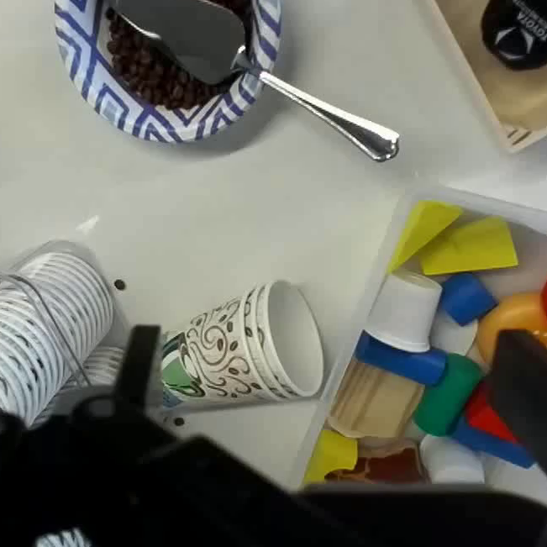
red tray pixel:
can't see any red tray
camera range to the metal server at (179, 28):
0.406 m
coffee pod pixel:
(406, 312)
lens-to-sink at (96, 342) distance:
no sink visible
